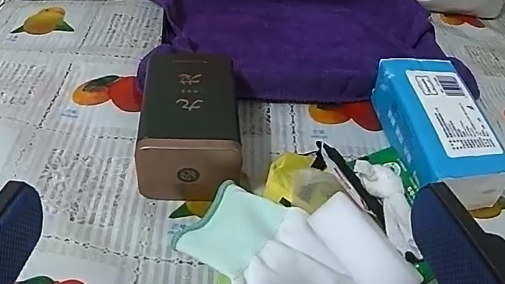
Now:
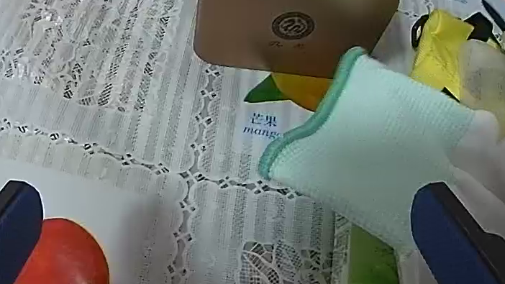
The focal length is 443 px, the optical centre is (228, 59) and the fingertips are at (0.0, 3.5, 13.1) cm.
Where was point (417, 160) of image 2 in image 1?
[253, 239]
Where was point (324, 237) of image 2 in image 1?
out of view
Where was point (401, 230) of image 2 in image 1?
[240, 273]
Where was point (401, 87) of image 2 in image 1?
[248, 201]
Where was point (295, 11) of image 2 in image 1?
[187, 167]
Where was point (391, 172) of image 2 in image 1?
[236, 245]
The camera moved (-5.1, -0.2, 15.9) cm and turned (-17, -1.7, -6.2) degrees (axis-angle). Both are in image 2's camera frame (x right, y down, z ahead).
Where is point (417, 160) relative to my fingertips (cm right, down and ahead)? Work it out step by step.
In image 1: (253, 239)
Lens distortion: too large to triangulate
Depth ≈ 14.4 cm
Right of the camera ≈ 6.7 cm
Down from the camera ≈ 3.6 cm
From the fingertips = (right, down, depth) - fingertips = (6.7, 3.6, 14.4) - (0.0, 3.5, 13.1) = (6.7, 0.1, 1.3) cm
If I closed now, would that point be between the fingertips? no
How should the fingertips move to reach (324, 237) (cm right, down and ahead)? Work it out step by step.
In image 1: out of view, so can't triangulate
Depth ≈ 16.3 cm
Right of the camera ≈ 3.8 cm
Down from the camera ≈ 7.1 cm
From the fingertips = (right, down, depth) - fingertips = (3.8, 7.1, 16.3) - (0.0, 3.5, 13.1) = (3.8, 3.6, 3.2) cm
If I closed now, would that point be between the fingertips? no
